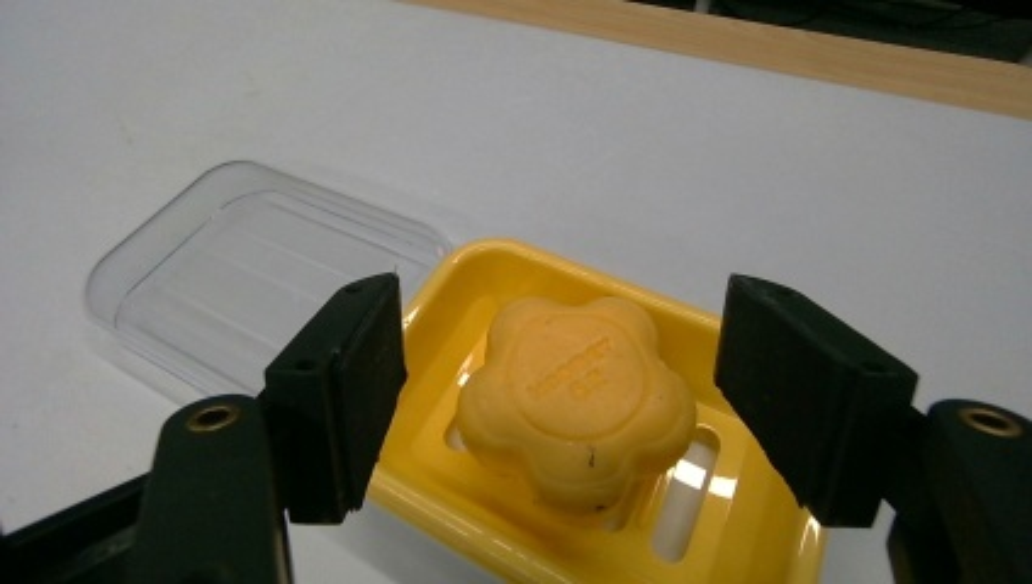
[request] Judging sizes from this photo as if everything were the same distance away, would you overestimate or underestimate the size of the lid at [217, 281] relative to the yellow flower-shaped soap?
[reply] Underestimate
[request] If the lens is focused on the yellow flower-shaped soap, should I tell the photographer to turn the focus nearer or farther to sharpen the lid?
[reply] Farther
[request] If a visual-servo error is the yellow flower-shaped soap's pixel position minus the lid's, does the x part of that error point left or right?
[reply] Right
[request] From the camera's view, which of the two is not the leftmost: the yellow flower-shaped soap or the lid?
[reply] The yellow flower-shaped soap
